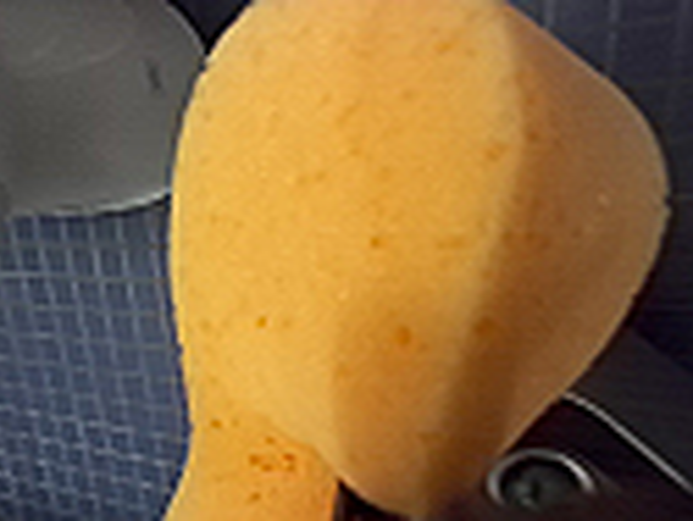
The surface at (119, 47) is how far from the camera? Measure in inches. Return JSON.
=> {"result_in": 16.1}
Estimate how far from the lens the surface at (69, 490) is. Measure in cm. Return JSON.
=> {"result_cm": 85.5}
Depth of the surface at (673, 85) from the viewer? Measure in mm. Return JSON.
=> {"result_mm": 455}
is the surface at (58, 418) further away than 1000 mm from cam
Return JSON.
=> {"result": false}
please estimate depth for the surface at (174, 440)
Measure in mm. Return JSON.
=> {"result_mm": 748}
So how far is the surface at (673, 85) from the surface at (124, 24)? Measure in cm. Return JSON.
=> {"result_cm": 49.5}
